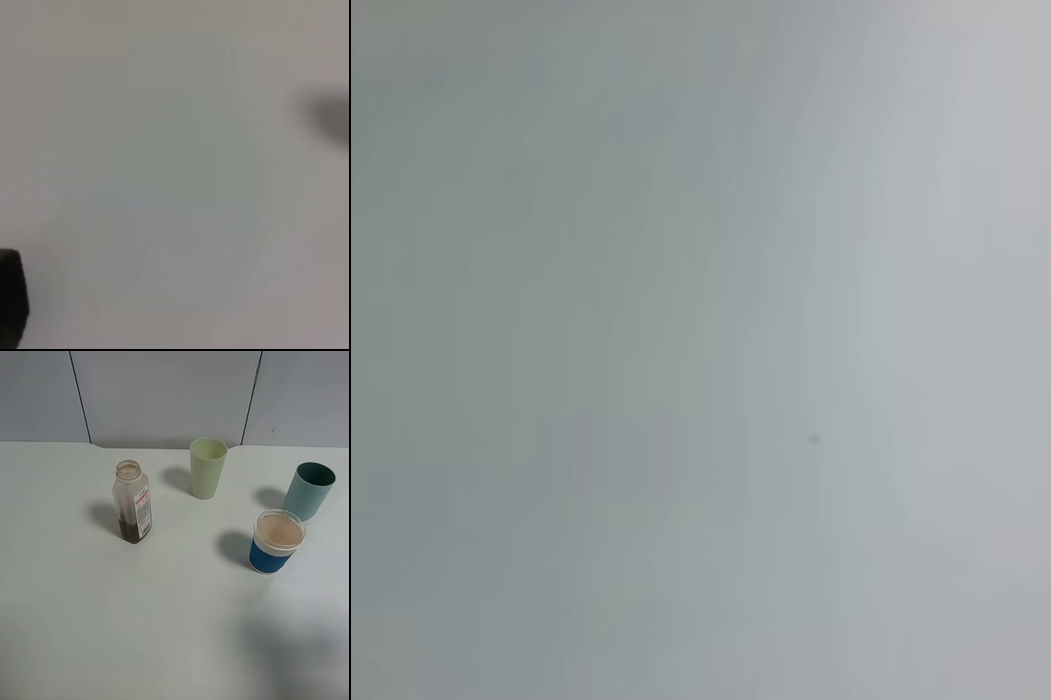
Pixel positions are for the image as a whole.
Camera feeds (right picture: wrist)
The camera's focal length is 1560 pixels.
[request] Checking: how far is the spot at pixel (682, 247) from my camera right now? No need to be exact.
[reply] It's 44cm away.
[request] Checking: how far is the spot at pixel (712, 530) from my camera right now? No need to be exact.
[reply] It's 39cm away.
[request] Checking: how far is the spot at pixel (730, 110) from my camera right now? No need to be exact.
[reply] It's 48cm away.
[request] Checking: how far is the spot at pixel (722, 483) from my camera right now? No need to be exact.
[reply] It's 40cm away.
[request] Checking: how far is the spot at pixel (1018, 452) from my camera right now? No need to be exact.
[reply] It's 41cm away.
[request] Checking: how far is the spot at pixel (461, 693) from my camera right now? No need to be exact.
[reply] It's 35cm away.
